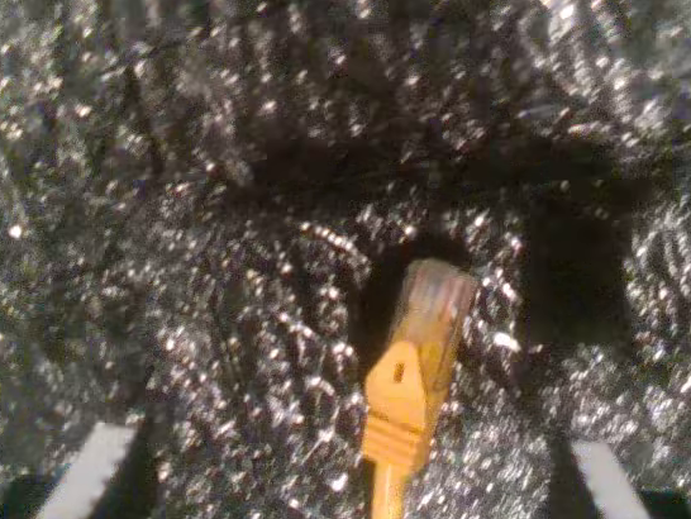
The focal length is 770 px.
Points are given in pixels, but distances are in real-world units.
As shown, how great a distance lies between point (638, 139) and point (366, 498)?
3.50 inches

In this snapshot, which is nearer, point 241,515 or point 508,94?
point 508,94

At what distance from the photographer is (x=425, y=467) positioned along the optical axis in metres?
0.16

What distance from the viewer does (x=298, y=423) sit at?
0.15 metres

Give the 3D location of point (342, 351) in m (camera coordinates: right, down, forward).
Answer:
(-0.001, 0.018, 0.148)

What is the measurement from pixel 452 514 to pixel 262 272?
0.07 meters

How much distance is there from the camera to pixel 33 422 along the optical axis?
155mm

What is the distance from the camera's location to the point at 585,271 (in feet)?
0.46

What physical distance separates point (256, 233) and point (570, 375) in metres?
0.07

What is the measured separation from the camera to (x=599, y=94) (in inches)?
4.96

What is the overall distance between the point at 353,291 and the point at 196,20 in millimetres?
54

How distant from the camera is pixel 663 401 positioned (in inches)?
5.95

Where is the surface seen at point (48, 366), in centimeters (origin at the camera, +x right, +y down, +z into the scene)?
(-5.7, 2.1, 15.0)

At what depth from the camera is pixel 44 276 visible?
0.468ft

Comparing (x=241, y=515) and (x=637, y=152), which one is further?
(x=241, y=515)

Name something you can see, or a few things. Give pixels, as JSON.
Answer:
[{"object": "cable", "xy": [389, 514]}]

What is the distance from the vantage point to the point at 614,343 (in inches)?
5.73
